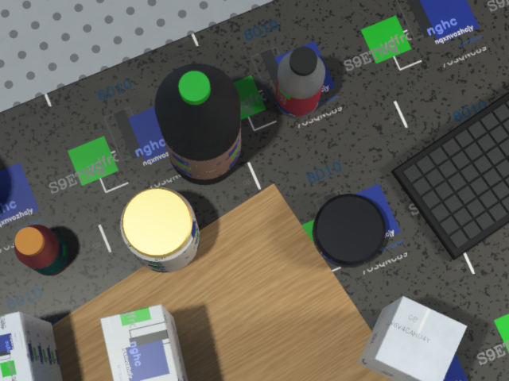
Measure how far the box at (412, 343) and the can at (348, 230) are from each other. A rough figure will do.
Going straight from the box at (412, 343) to the can at (348, 230) covers 0.2 m.

what is distance of the can at (348, 230) to the camera
A rough figure will do.
From the lens, the can at (348, 230) is about 1.4 m away.

How far is the bottle at (41, 250) from where the picture was taken? A rough figure will do.
The camera sees the bottle at (41, 250) at a depth of 1.3 m.

